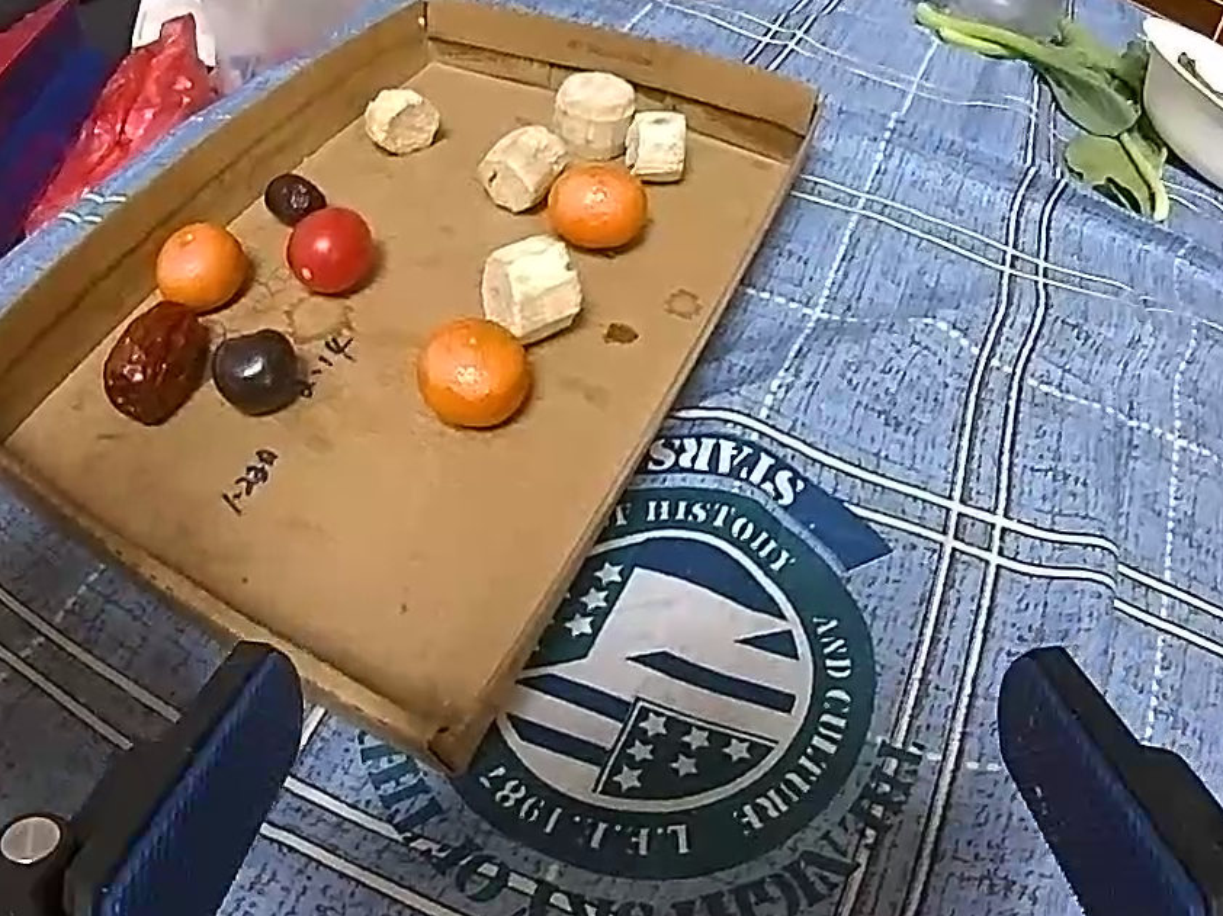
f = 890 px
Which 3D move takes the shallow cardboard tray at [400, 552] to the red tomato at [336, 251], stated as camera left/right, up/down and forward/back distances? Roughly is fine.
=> left by 36 mm, up by 92 mm, forward by 47 mm
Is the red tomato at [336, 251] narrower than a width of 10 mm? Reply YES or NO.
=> NO
